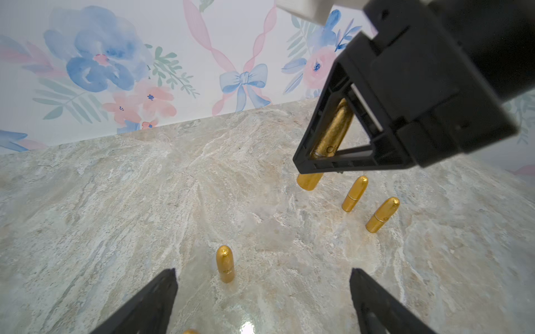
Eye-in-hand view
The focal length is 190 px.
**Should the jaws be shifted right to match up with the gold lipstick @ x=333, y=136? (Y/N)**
Y

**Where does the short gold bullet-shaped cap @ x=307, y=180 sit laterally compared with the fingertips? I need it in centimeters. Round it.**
That's 4 centimeters right.

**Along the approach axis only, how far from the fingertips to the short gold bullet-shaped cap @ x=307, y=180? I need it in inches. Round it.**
Something like 3 inches.

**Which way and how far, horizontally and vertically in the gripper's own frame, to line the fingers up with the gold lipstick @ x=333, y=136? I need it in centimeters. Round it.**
You'd move 5 centimeters right and 5 centimeters up.

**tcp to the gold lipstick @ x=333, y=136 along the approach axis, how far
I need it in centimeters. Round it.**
About 6 centimeters.

